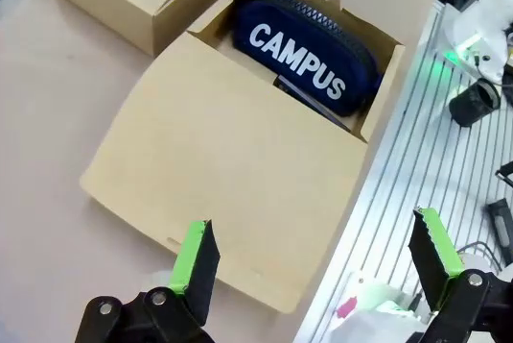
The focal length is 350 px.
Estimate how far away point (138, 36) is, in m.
0.41
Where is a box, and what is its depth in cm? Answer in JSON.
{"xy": [205, 141], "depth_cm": 34.2}
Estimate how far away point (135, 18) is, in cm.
38.4
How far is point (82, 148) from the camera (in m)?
0.36
